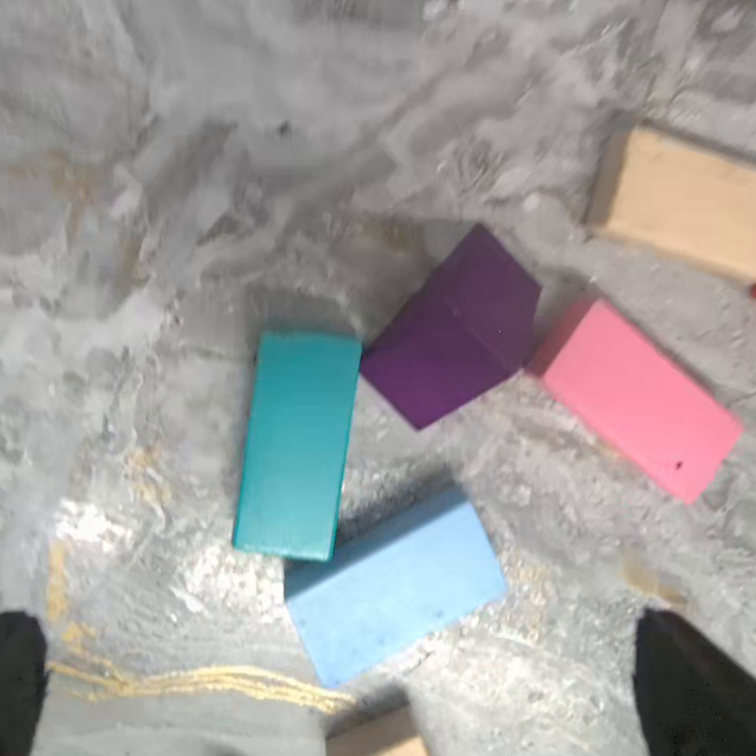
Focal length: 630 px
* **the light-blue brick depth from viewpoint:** 18 centimetres
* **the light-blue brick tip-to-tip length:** 6 centimetres
